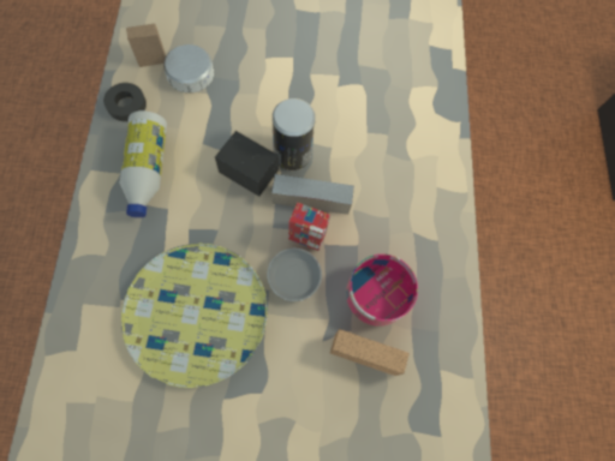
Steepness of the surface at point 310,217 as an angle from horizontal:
0 degrees
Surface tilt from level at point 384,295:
0 degrees
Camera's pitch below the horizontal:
70 degrees
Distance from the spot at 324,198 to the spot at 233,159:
6.2 inches
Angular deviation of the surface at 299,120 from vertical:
90 degrees
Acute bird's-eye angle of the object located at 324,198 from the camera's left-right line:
8 degrees
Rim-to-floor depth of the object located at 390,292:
2.1 inches
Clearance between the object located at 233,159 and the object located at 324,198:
0.4 inches
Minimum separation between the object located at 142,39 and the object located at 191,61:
0.4 inches
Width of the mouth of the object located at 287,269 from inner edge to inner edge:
3.1 inches
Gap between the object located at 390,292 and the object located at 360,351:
1.2 inches
